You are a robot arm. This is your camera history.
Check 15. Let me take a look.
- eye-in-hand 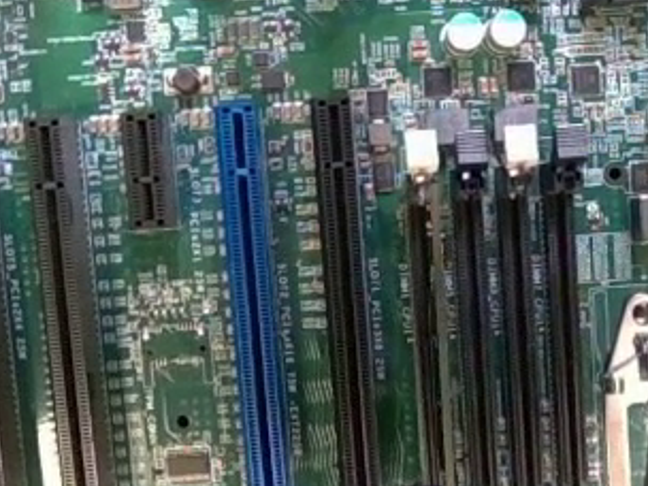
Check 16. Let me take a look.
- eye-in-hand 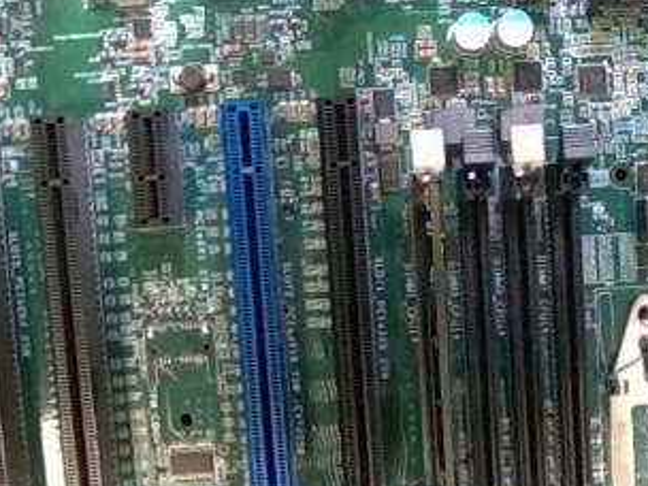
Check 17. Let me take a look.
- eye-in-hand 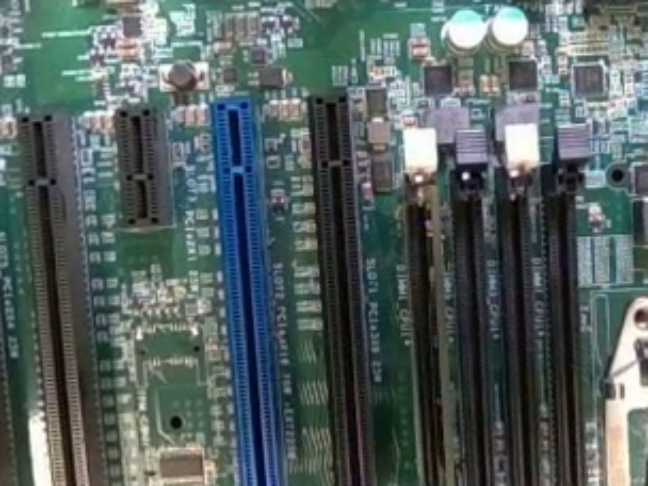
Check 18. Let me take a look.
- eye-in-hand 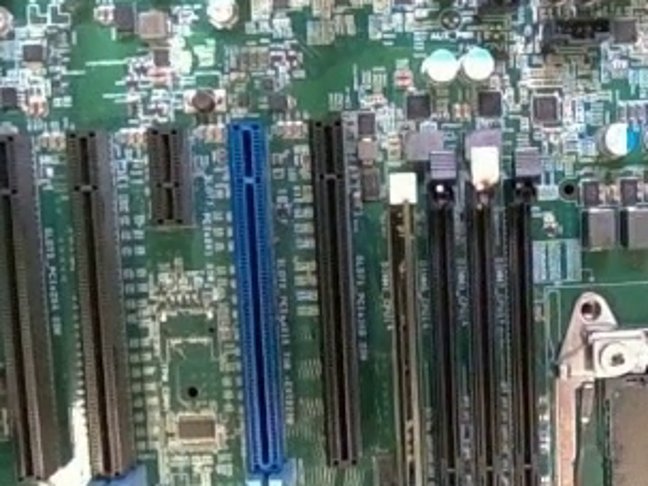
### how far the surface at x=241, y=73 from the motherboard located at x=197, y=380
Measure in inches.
3

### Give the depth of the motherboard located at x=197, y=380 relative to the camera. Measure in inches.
9

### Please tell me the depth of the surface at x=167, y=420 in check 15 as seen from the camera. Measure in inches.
8

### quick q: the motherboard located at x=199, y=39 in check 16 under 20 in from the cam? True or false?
true

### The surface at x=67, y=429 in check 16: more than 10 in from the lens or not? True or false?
false

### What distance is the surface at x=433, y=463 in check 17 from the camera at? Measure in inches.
7

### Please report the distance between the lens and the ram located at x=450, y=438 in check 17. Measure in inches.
7

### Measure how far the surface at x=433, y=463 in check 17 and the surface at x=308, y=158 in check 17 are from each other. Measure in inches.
3

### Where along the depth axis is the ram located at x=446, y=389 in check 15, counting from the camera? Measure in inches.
7

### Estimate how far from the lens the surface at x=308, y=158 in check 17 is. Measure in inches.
7

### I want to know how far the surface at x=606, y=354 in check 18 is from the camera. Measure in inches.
9

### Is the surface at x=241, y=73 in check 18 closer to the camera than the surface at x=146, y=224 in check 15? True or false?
false

